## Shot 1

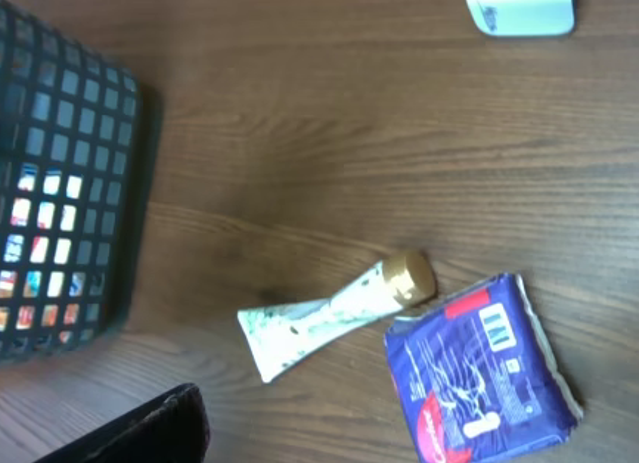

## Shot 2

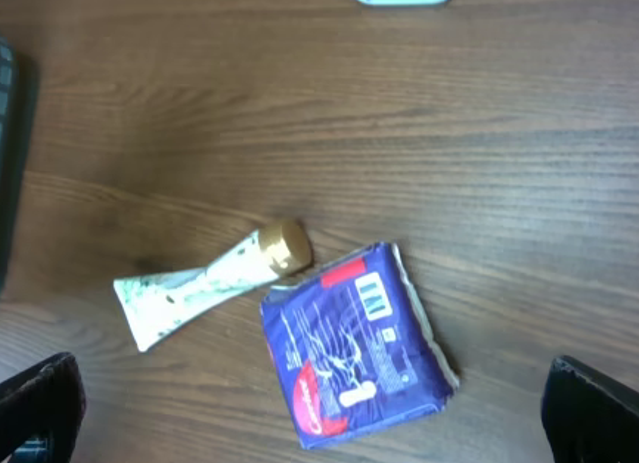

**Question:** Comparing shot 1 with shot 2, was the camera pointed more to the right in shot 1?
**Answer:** No.

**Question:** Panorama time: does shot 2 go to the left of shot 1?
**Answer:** No.

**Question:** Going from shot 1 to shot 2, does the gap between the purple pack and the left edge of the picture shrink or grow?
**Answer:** Shrink.

